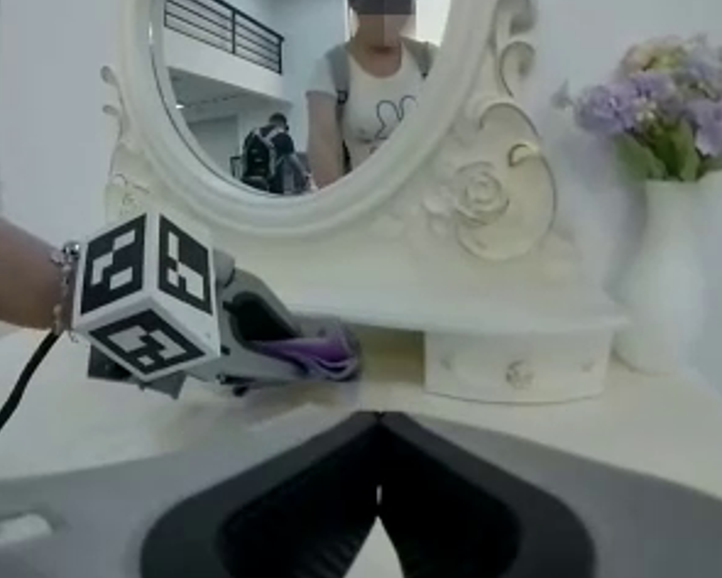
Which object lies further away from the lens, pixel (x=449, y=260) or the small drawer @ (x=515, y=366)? pixel (x=449, y=260)
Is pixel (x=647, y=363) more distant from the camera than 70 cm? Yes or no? no
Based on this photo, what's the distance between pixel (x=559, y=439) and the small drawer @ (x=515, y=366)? 7 cm
